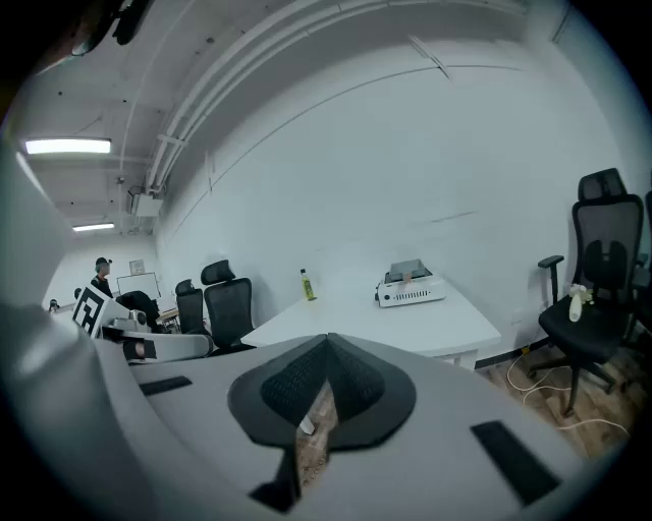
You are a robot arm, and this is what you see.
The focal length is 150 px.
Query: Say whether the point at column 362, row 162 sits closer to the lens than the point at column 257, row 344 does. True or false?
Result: false
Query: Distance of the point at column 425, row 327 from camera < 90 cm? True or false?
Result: true
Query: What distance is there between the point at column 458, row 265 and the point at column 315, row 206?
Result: That's roughly 98.5 cm.
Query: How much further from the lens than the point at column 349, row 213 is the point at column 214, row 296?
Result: By about 31.9 cm.
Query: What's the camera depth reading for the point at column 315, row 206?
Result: Estimated at 104.0 cm.
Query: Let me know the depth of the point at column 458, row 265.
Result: Around 72.9 cm.
